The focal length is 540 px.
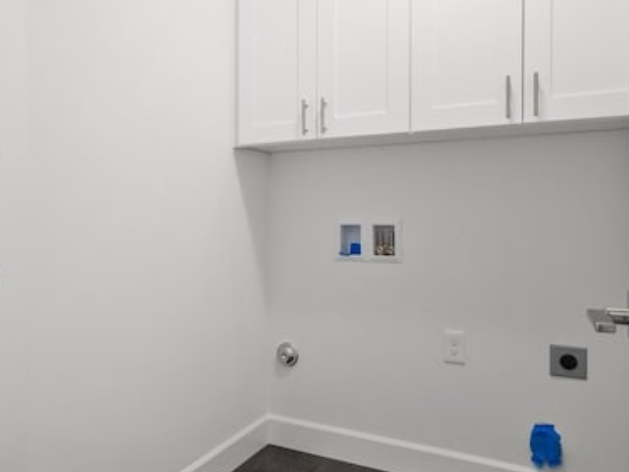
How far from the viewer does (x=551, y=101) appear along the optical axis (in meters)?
1.83

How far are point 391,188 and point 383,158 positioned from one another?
0.14 meters

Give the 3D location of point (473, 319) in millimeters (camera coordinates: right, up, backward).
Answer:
(625, -331, -2245)

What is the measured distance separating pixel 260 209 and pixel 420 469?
1297 millimetres

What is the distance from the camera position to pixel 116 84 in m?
1.66

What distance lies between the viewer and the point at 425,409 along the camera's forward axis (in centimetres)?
232

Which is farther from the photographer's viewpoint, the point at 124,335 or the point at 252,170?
the point at 252,170

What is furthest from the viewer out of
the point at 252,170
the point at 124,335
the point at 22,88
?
the point at 252,170

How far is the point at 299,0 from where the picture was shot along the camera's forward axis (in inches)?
85.2

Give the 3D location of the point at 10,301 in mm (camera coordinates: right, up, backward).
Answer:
(-768, -166, -1299)

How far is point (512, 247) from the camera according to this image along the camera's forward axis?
2.18m

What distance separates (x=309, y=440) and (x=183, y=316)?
3.00 ft

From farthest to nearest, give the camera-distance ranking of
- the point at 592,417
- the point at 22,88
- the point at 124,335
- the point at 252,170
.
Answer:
the point at 252,170, the point at 592,417, the point at 124,335, the point at 22,88

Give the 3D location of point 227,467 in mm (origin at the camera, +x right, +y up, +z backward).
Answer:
(-371, -965, -2263)

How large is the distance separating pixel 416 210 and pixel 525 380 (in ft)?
2.51

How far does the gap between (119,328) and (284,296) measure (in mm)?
980

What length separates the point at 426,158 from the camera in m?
2.29

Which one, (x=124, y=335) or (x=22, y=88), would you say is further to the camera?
(x=124, y=335)

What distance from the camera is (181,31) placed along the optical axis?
196 cm

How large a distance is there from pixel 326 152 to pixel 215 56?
646mm

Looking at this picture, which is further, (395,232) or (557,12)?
(395,232)

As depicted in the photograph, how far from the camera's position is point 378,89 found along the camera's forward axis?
81.3 inches

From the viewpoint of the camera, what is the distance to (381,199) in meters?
2.37
